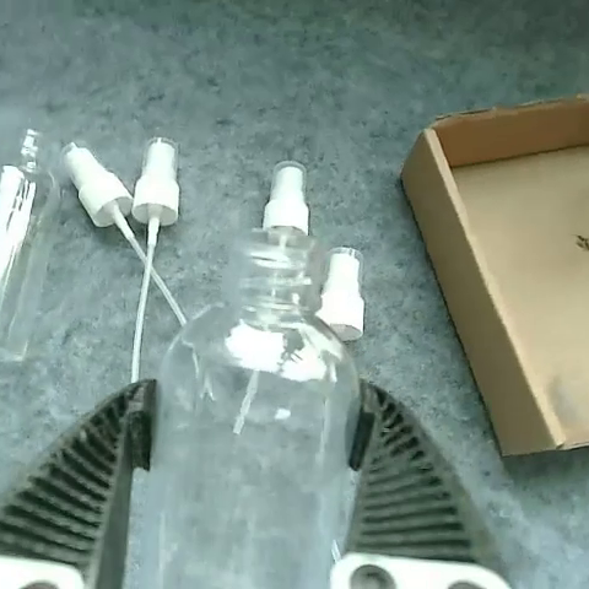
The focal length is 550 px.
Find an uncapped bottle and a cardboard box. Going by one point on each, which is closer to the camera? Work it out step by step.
Uncapped bottle: pixel (248, 345), depth ≈ 10.7 cm
Cardboard box: pixel (452, 246), depth ≈ 25.4 cm
Comparison: 10.7 < 25.4
Answer: uncapped bottle
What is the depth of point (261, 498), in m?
0.107
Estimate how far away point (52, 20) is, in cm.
32.7
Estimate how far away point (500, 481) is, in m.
0.244
